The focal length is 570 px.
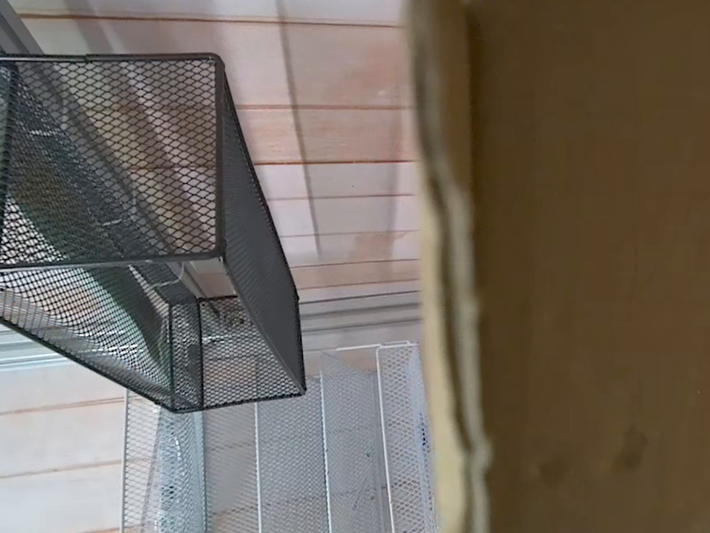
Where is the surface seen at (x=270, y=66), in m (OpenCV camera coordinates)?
(-0.050, -0.122, 0.412)

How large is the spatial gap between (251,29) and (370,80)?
0.269 ft

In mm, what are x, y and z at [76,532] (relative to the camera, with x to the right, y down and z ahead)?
(-310, 289, 691)

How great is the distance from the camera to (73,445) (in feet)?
2.378

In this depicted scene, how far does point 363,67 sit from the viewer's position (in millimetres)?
410

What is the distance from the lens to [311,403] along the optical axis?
703mm

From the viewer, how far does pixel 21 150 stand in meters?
0.323

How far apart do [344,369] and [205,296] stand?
18.4 centimetres

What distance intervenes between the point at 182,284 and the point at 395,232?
0.699ft

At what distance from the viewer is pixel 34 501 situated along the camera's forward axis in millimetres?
704

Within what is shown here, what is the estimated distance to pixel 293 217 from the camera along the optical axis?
581 mm

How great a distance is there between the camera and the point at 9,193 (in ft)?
1.021

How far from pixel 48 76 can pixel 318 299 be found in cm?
44.6

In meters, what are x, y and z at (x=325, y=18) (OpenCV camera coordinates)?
(-0.013, -0.140, 0.376)

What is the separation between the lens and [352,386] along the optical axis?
70.7cm

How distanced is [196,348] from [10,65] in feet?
1.051

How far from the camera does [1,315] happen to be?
346 millimetres
